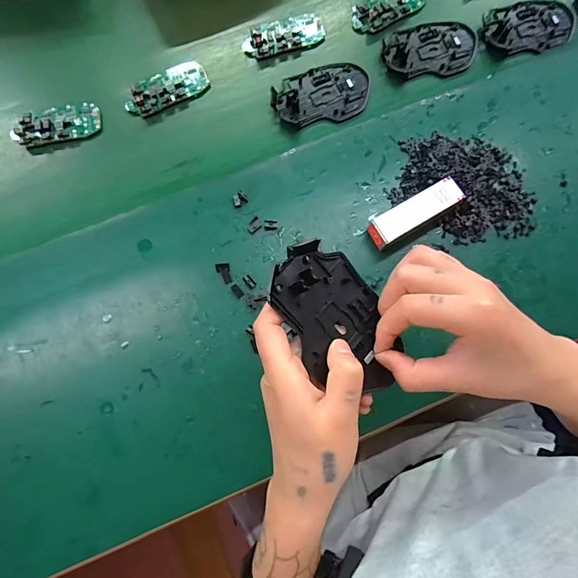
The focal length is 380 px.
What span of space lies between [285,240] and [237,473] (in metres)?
0.227

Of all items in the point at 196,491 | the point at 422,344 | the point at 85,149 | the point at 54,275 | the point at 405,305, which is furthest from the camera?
the point at 85,149

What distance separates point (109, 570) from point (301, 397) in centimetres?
141.2

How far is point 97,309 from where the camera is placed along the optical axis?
1.223ft

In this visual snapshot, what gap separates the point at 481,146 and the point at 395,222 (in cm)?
14.8

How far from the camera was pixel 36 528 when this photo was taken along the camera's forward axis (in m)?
0.339

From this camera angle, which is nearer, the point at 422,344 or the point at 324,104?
the point at 422,344

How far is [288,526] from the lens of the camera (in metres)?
0.244

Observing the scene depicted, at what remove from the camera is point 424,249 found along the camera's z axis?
0.264 meters

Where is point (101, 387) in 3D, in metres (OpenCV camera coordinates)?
(-0.178, 0.093, 0.357)

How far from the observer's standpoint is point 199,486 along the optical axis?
34.0 centimetres

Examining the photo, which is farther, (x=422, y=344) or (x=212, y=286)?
(x=212, y=286)

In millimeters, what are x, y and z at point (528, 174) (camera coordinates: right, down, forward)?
(258, -123, 405)

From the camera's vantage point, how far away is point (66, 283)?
1.251 ft

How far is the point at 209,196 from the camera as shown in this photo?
40.2 cm

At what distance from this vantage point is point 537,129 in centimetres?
41.7

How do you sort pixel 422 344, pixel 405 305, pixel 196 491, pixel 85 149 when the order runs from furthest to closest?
pixel 85 149 → pixel 196 491 → pixel 422 344 → pixel 405 305

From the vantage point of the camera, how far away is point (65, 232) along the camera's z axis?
395 mm

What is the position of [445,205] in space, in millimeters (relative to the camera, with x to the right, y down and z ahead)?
(154, -82, 370)

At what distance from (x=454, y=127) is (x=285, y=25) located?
23.9 centimetres

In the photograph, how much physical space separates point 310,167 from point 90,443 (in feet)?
1.147

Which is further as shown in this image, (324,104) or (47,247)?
(324,104)

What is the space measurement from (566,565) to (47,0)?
2.466 ft
